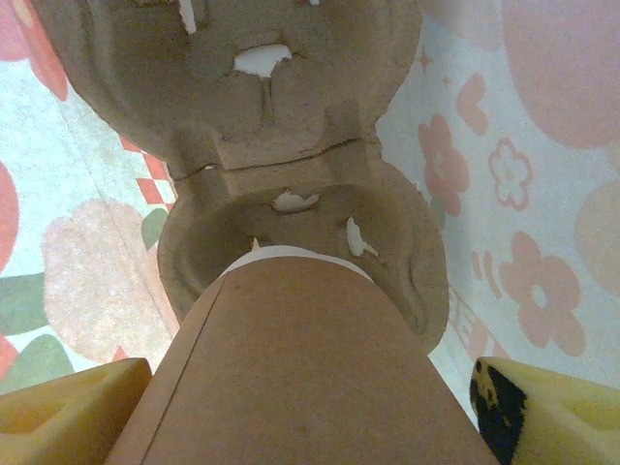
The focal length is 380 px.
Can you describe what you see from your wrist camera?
A brown tapered item with a white edge at its far end fills the foreground, with yellow fingers on either side of it. Beyond it is a greyish-brown moulded tray with hollows and holes. The surface underneath has a pastel print of flowers, hearts and checks.
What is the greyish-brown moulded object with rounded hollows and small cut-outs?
It looks like a moulded pulp tray, like a drink carrier.
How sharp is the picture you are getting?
A little soft and grainy.
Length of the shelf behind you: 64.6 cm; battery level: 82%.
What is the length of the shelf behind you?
64.6 cm
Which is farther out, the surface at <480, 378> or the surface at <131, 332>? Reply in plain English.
From the camera's viewpoint, the farther of the surface at <480, 378> and the surface at <131, 332> is the surface at <131, 332>.
